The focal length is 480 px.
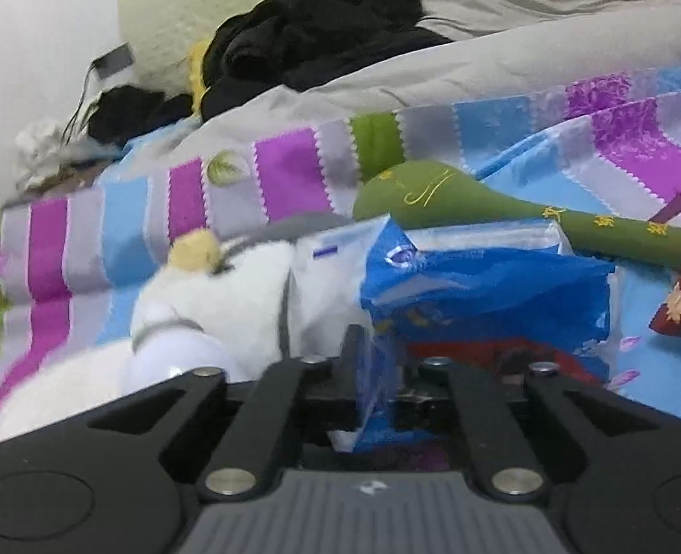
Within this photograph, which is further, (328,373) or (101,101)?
(101,101)

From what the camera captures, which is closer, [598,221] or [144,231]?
[598,221]

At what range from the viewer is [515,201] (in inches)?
13.57

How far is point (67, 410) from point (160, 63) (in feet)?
5.607

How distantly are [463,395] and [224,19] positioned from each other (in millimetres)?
1756

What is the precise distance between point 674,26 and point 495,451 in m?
0.596

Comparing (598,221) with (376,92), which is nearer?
(598,221)

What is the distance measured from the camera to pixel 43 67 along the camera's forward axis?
159.6 centimetres

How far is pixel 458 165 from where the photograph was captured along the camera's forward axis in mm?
454

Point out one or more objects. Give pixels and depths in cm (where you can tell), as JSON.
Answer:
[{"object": "blue plastic snack bag", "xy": [480, 284]}, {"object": "white bottle", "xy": [176, 362]}, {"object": "white plush toy", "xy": [226, 289], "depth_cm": 22.8}]

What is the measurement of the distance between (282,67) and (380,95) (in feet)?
1.290

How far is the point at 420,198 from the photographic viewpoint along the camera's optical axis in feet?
1.230

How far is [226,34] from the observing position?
0.941m

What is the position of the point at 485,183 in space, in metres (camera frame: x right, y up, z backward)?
(0.128, 0.081, -0.411)

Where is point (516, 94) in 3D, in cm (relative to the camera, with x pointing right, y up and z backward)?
(17.4, 17.9, -43.7)

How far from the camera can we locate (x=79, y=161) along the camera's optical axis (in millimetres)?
1343

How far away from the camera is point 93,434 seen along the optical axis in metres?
0.071

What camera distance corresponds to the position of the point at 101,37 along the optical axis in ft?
5.177
